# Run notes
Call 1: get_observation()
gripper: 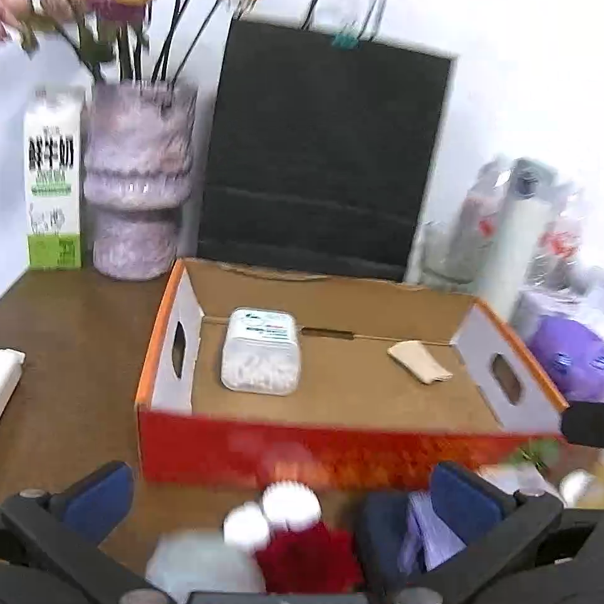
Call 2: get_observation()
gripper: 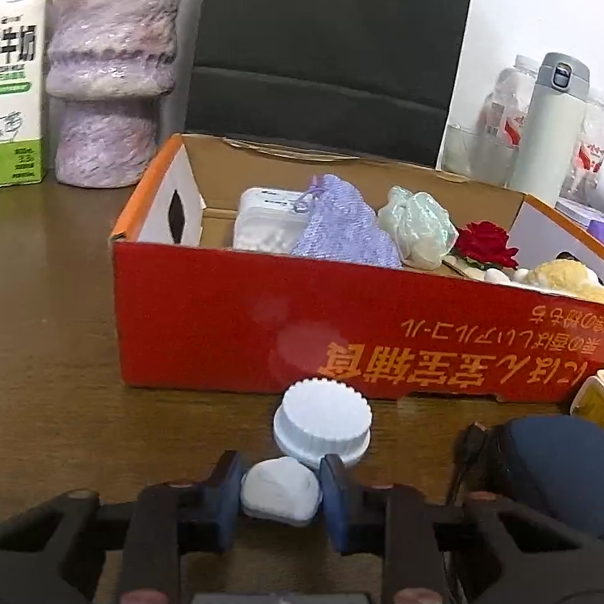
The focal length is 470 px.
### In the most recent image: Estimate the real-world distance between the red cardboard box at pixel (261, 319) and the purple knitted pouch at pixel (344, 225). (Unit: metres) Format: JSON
{"answer_m": 0.128}

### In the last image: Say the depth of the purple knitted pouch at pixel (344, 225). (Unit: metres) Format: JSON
{"answer_m": 0.277}

